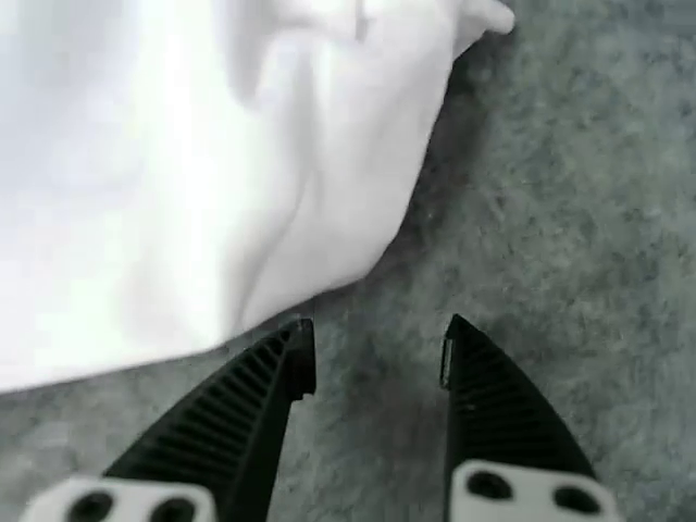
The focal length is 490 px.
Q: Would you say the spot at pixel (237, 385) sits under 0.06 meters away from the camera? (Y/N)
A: N
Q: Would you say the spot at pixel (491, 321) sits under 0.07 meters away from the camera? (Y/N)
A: N
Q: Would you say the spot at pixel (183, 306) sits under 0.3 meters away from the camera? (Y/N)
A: Y
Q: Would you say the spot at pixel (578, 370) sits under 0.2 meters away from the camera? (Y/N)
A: Y
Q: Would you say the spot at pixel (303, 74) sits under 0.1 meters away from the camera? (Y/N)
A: N
